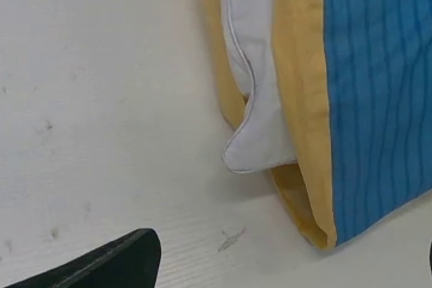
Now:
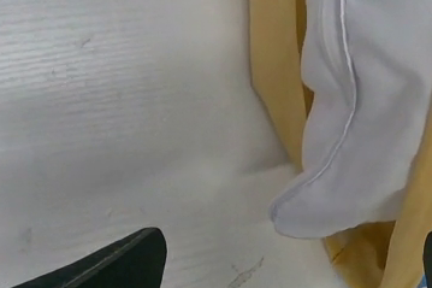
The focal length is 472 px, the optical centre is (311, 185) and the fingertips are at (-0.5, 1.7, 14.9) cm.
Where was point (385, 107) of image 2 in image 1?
[259, 66]
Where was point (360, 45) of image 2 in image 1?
[243, 40]
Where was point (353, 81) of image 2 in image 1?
[246, 62]
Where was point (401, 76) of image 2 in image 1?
[259, 44]
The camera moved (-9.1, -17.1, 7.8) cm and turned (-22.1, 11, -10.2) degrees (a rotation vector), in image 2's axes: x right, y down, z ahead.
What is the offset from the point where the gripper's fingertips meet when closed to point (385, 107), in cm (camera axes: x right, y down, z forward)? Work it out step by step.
In image 1: (259, 66)
Lens distortion: small
Corrected for the turn = (259, 66) rotated by (22.1, -11, 10.2) degrees = (189, -191)
Disparity in y = -191 - 107 = -298 px
Pixels from centre = -191 - 185 = -376 px
Depth = (focal length * move down - pixels from centre * move ahead) / disparity = (472 * (-17.1) - (-376) * 7.8) / (-298) = (-8071.2 - (-2932.8)) / (-298) = -5138.4 / (-298) = 17.2 cm
Right of the camera = (x - centre x) * depth / focal length = (385 - 311) * 17.2 / 472 = 2.7 cm
Down from the camera = (y - centre y) * depth / focal length = (107 - 185) * 17.2 / 472 = -2.8 cm
Offset = (right, down, depth) - fingertips = (2.7, -2.8, 17.2) - (-0.5, 1.7, 14.9) = (3.2, -4.5, 2.3) cm
Would closing now pinch that exact spot? no
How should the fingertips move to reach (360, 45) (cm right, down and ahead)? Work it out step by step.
In image 1: (243, 40)
Lens distortion: small
Corrected for the turn = (243, 40) rotated by (22.1, -11, 10.2) degrees = (172, -238)
Disparity in y = -238 - 45 = -283 px
Pixels from centre = -238 - 185 = -423 px
Depth = (focal length * move down - pixels from centre * move ahead) / disparity = (472 * (-17.1) - (-423) * 7.8) / (-283) = (-8071.2 - (-3299.4)) / (-283) = -4771.8 / (-283) = 16.9 cm
Right of the camera = (x - centre x) * depth / focal length = (360 - 311) * 16.9 / 472 = 1.8 cm
Down from the camera = (y - centre y) * depth / focal length = (45 - 185) * 16.9 / 472 = -5.0 cm
Offset = (right, down, depth) - fingertips = (1.8, -5.0, 16.9) - (-0.5, 1.7, 14.9) = (2.3, -6.7, 2.0) cm
Would closing now pinch that exact spot? no
